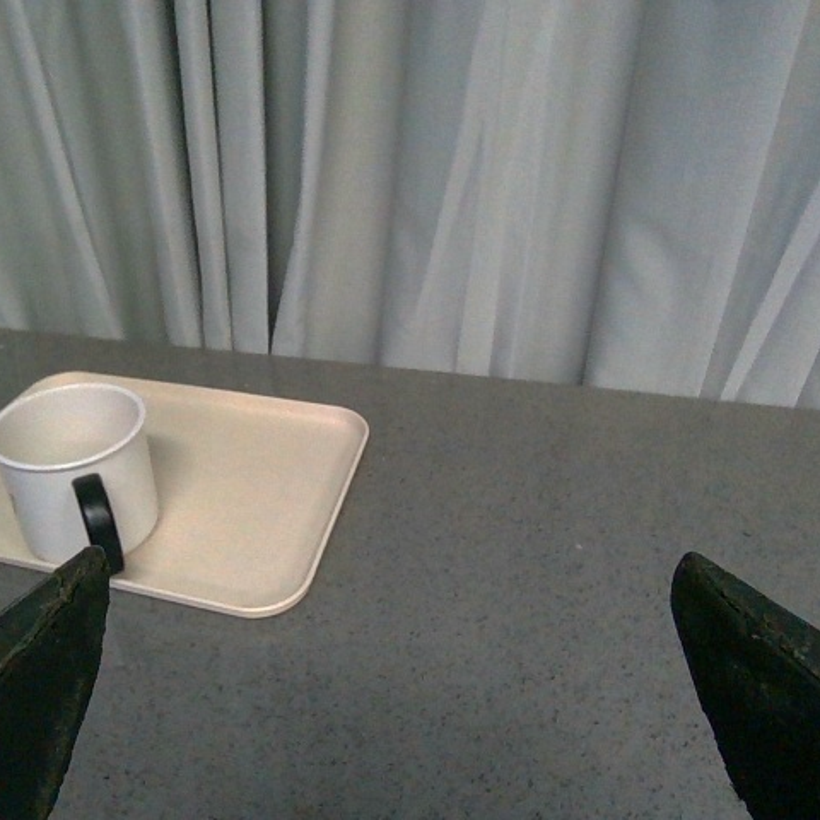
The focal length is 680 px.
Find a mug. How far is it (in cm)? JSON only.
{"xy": [67, 445], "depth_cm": 44.8}
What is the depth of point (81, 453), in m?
0.454
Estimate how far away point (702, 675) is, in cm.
9.1
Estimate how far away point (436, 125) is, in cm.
50.5
